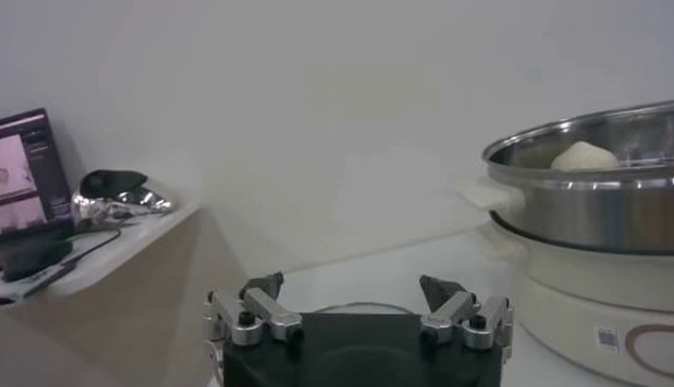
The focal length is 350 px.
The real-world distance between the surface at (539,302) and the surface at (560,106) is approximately 475 millimeters.
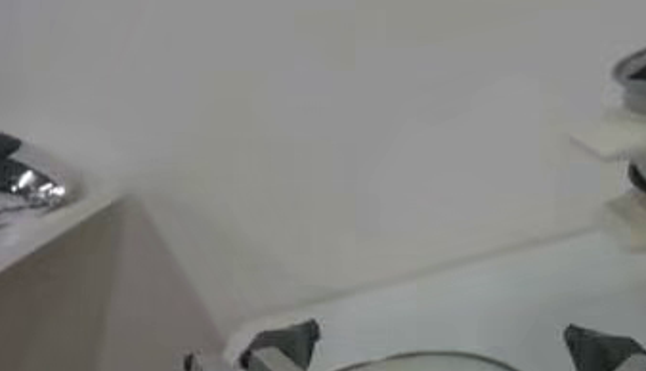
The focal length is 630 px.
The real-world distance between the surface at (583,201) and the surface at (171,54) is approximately 501 millimeters.
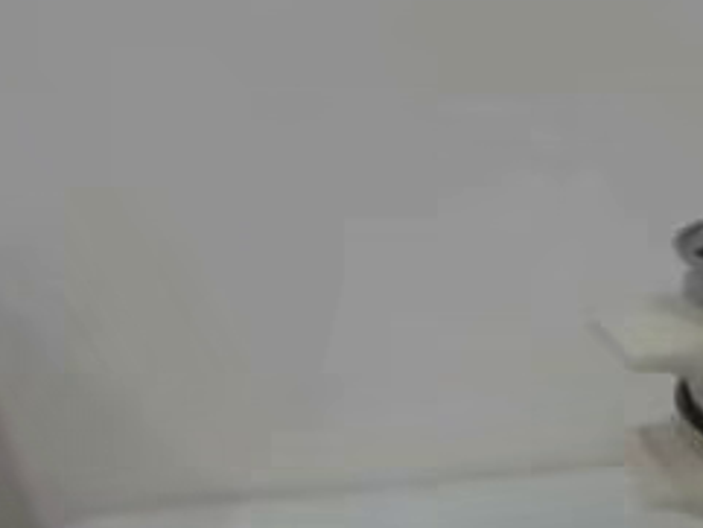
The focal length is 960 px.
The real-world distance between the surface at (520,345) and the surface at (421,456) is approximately 118 millimeters.
